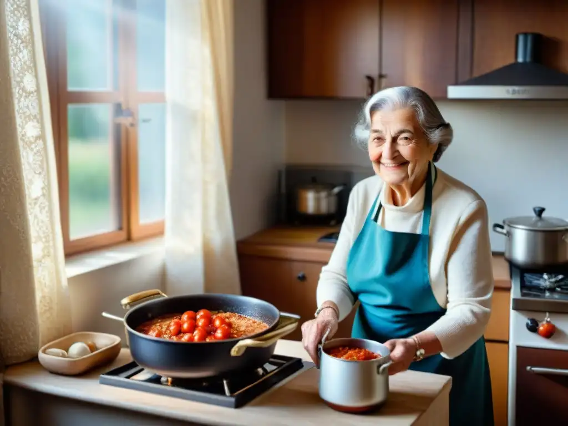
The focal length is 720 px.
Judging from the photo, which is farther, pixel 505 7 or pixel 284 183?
pixel 284 183

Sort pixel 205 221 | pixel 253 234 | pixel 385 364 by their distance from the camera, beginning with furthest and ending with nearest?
pixel 253 234, pixel 205 221, pixel 385 364

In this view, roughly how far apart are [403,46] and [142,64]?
113cm

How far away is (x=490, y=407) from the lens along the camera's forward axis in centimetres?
209

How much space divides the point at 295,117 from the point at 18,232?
204 cm

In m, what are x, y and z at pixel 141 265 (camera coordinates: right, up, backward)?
(-0.52, -0.19, -2.62)

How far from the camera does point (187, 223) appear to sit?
8.99 ft

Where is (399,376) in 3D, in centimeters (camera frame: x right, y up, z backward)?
(28, -40, -176)

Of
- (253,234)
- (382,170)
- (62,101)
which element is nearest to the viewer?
(382,170)

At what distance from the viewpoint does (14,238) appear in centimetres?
189

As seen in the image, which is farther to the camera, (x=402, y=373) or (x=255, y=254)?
(x=255, y=254)

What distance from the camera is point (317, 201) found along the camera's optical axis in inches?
138

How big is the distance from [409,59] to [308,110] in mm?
698

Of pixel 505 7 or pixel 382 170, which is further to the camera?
pixel 505 7

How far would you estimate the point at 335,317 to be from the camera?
189 cm

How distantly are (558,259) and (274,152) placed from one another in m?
1.48

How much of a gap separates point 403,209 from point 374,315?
32 centimetres

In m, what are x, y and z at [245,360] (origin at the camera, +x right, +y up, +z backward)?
(-0.09, -0.33, -1.62)

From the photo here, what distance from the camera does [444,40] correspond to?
10.1 ft

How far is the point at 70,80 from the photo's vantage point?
247 centimetres

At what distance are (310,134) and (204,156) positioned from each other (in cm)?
100

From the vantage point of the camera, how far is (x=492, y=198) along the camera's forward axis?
336cm

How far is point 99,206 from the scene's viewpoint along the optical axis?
8.79ft
